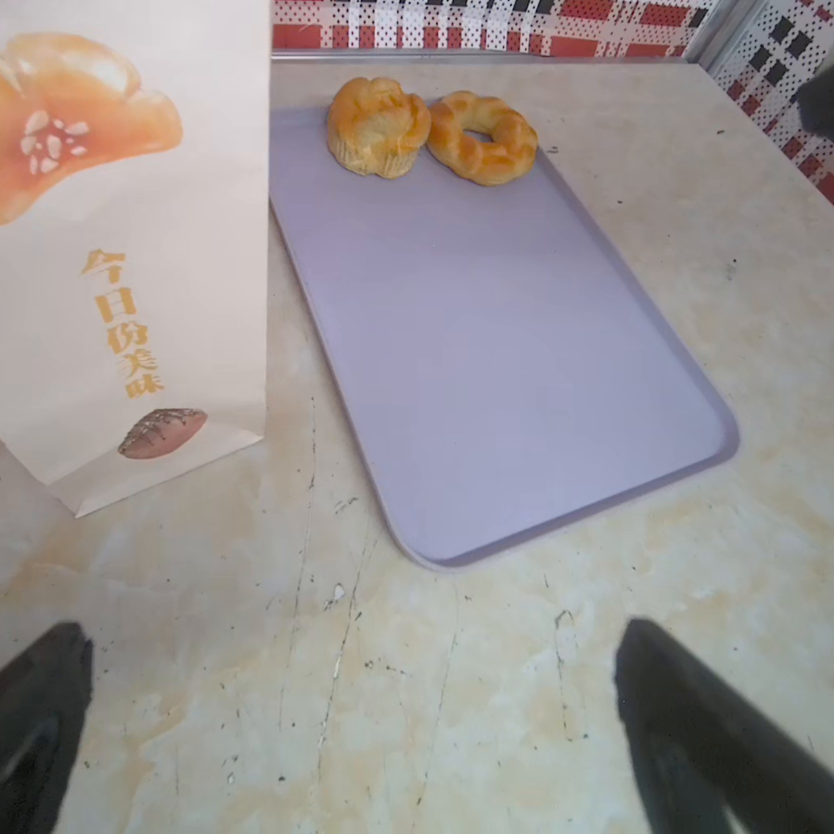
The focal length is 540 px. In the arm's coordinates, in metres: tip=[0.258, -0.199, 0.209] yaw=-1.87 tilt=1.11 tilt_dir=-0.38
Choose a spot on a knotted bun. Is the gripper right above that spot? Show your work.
Knotted bun: pixel (376, 125)
Spot straight below the gripper: (277, 732)
Gap right in the picture: about 0.048 m
Gap up in the picture: about 0.373 m
Picture right, in the arm's axes = (cos(yaw), sin(yaw)) = (cos(-1.87), sin(-1.87)) = (-0.295, -0.956)
Picture up, in the arm's axes = (-sin(yaw), cos(yaw)) = (0.956, -0.295)
Move = gap right * picture right + gap up * picture up = 0.048 * (-0.295, -0.956) + 0.373 * (0.956, -0.295) = (0.342, -0.156) m
Target = tip + move = (0.258, -0.199) + (0.342, -0.156) = (0.600, -0.355) m
Length of the move = sqrt(0.342^2 + (-0.156)^2) = 0.376 m
Lined up (within 0.02 m)? 0.376 >= 0.02, so no
